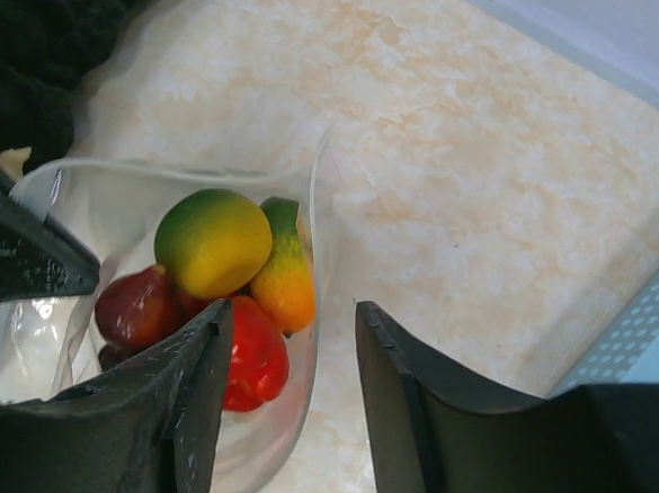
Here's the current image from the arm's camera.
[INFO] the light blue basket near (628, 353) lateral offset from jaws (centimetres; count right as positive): 25.1
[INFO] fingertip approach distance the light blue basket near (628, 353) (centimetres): 7.1
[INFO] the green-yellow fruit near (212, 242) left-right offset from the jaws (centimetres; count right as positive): -5.2
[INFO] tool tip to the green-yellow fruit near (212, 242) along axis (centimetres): 9.0
